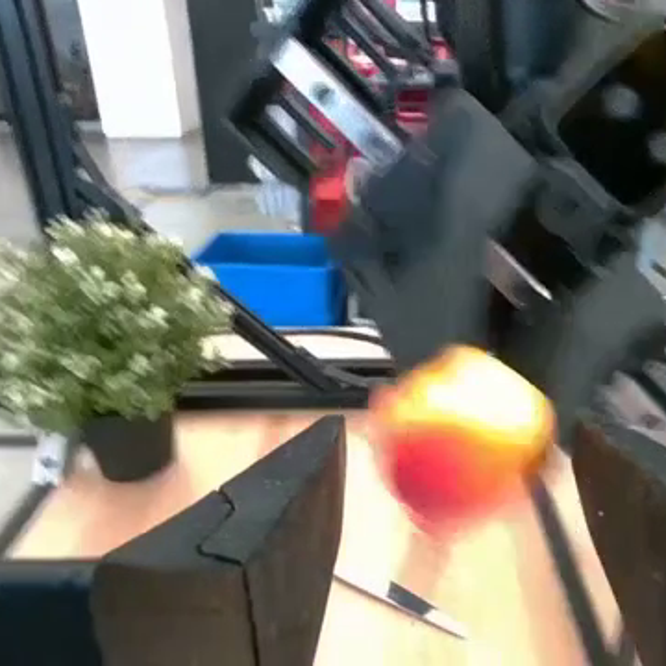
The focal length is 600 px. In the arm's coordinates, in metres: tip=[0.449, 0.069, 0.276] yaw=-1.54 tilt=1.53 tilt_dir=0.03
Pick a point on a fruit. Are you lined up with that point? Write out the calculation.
Fruit: pixel (465, 430)
Where the gripper would land, going straight down: (457, 437)
Gap right in the picture ≈ 0.001 m
Gap up in the picture ≈ -0.007 m
Picture right, in the arm's axes = (cos(yaw), sin(yaw)) = (cos(-1.54), sin(-1.54)) = (0.031, -1.000)
Picture up, in the arm's axes = (-sin(yaw), cos(yaw)) = (1.000, 0.031)
Move = gap right × picture right + gap up × picture up = 0.001 × (0.031, -1.000) + (-0.007) × (1.000, 0.031) = (-0.007, -0.001) m
New position = tip + move = (0.449, 0.069) + (-0.007, -0.001) = (0.442, 0.068) m
Length of the move = √((-0.007)² + (-0.001)²) = 0.007 m
Lined up (within 0.02 m)? 0.007 < 0.02, so yes
